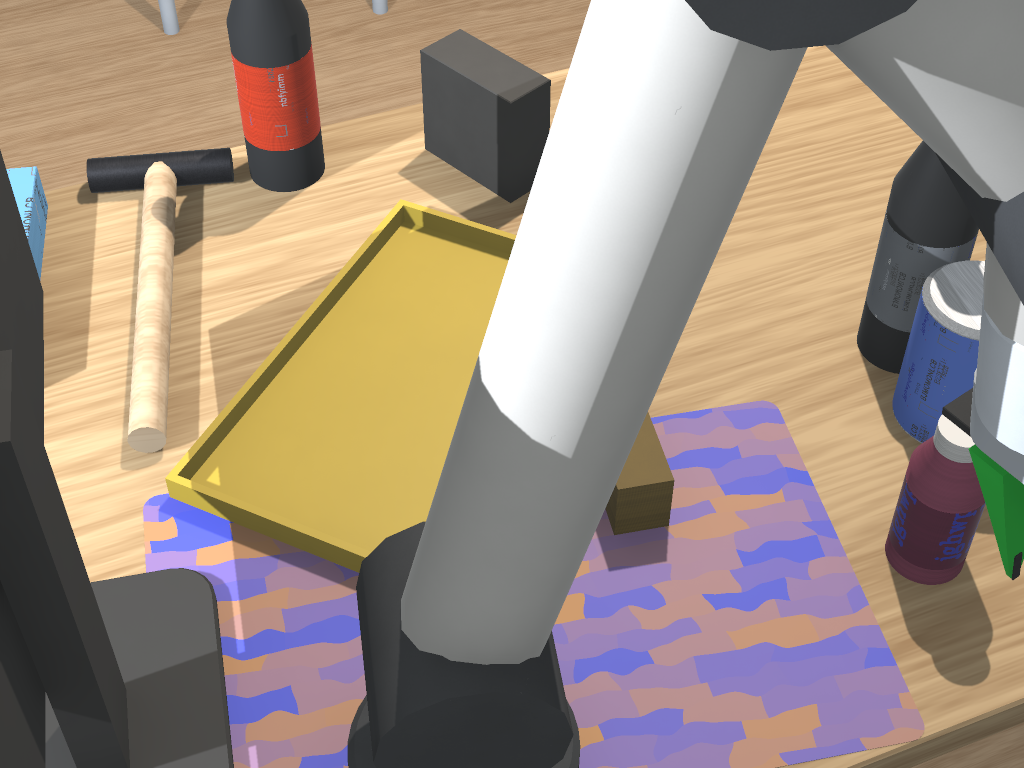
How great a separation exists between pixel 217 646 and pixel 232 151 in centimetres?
48.9

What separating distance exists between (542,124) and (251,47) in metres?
0.225

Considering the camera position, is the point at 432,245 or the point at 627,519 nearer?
the point at 627,519

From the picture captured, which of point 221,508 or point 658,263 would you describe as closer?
point 658,263

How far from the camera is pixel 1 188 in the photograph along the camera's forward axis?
0.851 m

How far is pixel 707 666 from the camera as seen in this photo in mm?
865

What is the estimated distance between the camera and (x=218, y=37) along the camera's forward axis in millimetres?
2680

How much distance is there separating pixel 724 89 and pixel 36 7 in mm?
2541

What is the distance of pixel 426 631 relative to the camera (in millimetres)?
680

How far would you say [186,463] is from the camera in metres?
0.949

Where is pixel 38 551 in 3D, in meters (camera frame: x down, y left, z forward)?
(0.075, 0.211, 0.662)

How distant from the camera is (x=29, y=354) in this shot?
33.73 inches

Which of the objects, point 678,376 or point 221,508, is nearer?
point 221,508

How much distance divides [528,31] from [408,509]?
1896 millimetres

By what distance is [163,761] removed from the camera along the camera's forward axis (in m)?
0.810

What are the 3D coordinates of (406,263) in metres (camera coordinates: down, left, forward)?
(-0.090, 0.079, 1.108)

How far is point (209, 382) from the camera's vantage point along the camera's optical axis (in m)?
1.026
